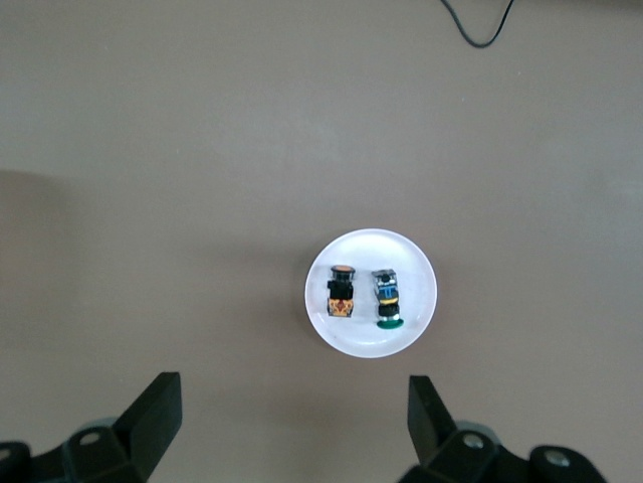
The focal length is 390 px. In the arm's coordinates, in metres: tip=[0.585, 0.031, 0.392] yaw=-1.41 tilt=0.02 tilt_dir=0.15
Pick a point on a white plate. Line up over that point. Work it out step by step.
White plate: at (372, 249)
Spot straight below the gripper: (313, 258)
Offset right in the picture ≈ 0.083 m
Offset up in the picture ≈ 0.012 m
Picture right, in the arm's axes = (cos(yaw), sin(yaw)) = (cos(-1.41), sin(-1.41)) = (0.160, -0.987)
Picture up, in the arm's axes = (-sin(yaw), cos(yaw)) = (0.987, 0.160)
Move = offset right × picture right + offset up × picture up = 0.083 × (0.160, -0.987) + 0.012 × (0.987, 0.160) = (0.025, -0.080) m
Target = tip + move = (0.585, 0.031) + (0.025, -0.080) = (0.610, -0.049) m
Length of the move = √(0.025² + (-0.080)²) = 0.084 m
Lined up already (within 0.02 m)? 0.084 ≥ 0.02, so no
